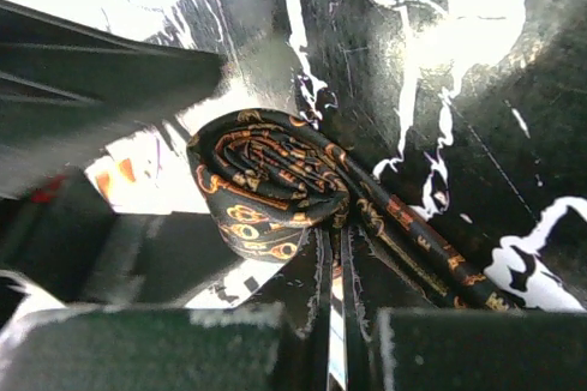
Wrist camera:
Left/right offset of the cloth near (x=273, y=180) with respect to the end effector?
Left 0.7 inches
